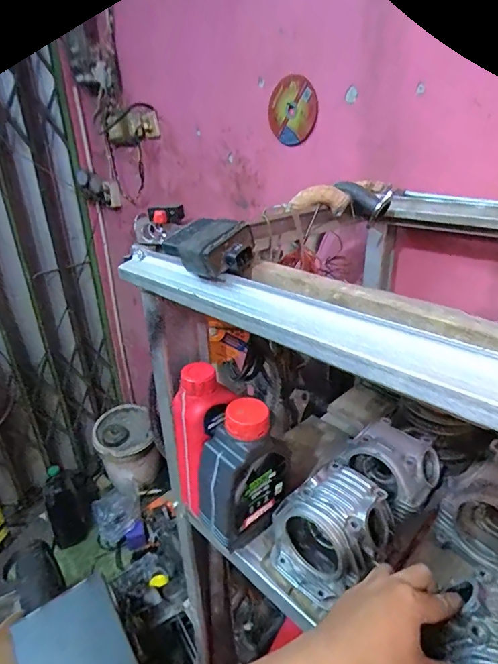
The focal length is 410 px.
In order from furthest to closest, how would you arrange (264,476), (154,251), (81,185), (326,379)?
1. (81,185)
2. (326,379)
3. (264,476)
4. (154,251)

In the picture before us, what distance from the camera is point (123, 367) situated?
2028 mm

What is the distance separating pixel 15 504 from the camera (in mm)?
1908

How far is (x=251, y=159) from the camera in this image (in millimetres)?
1068

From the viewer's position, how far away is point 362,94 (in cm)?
83.1

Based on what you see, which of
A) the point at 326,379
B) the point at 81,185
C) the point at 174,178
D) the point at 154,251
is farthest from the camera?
the point at 81,185

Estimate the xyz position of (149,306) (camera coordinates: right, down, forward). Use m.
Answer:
(-0.119, -0.030, 0.487)

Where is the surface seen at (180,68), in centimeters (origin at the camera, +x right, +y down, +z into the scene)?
(-18.2, -70.4, 109.3)

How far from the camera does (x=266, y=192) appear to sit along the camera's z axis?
105.6cm

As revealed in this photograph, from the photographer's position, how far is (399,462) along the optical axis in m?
0.557

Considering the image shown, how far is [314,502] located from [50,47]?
1.381 metres

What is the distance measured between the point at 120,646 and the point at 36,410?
1245 millimetres

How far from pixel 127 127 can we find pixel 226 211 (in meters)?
0.404

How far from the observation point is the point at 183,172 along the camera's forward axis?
121.5 centimetres

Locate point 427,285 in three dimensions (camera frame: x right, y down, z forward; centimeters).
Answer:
(38.5, -10.0, 88.0)

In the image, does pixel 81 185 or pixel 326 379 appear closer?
pixel 326 379

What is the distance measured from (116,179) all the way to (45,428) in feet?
4.272

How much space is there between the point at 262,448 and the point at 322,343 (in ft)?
0.792

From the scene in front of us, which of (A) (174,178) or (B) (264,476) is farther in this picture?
(A) (174,178)

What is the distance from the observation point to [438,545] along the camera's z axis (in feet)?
1.744

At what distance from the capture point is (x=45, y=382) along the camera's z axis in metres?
1.842

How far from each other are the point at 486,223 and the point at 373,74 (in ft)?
1.278
